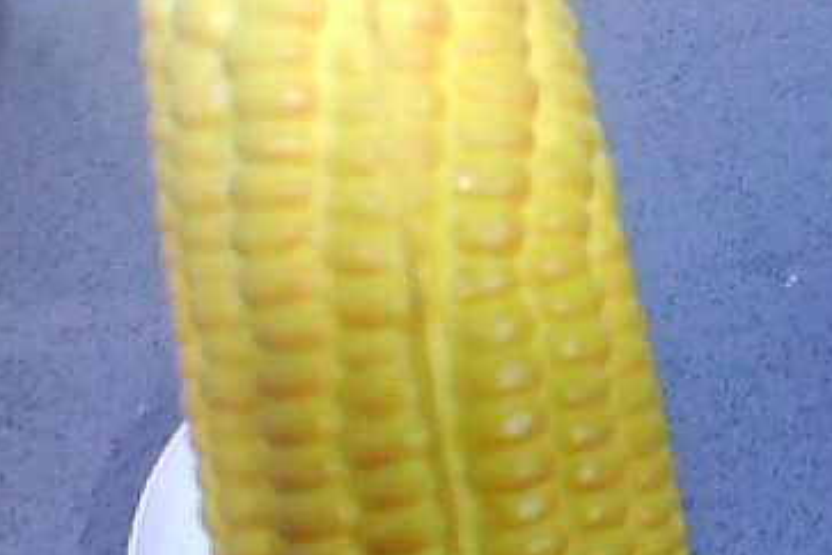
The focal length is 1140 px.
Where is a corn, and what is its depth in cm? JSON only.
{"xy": [427, 404], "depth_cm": 9.2}
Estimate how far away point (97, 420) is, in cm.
51.3
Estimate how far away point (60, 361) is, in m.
0.533
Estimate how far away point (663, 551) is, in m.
0.103
